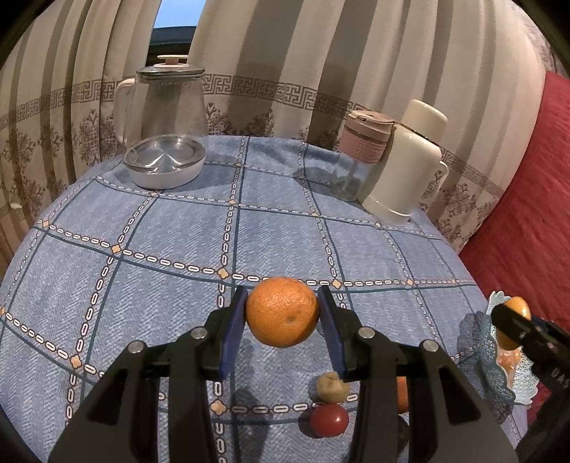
Depth reading at the spot at column 112, row 131, in centimetres?

roughly 36.1 cm

Which is more close to camera, the spot at column 321, row 417 or the spot at column 321, row 122?

the spot at column 321, row 417

Find the distance between the spot at column 216, row 348 and the camera. (Unit: centimetres)

roughly 6.8 cm

What's the depth of the spot at column 307, row 172 in this frame, in centimetres?

roughly 45.2 cm

Depth of the spot at column 374, row 153 from the viewer, in centimetres?

roughly 33.7 cm

how far away is the spot at column 308, row 209 from the camera in this shot
(Unit: centimetres)

roughly 34.5 cm

